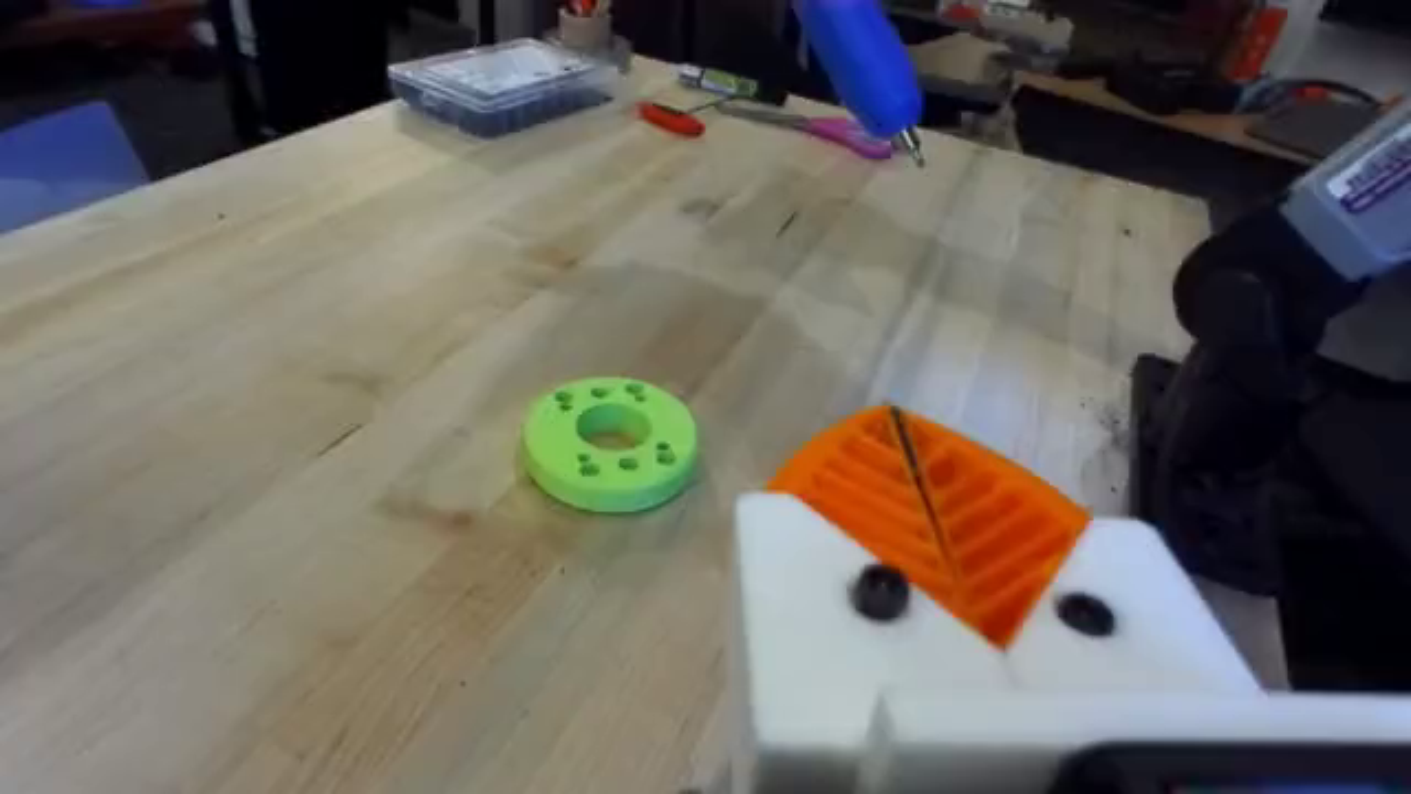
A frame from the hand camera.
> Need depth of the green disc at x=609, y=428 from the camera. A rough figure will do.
0.43 metres.
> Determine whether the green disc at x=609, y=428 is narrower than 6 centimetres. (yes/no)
No.
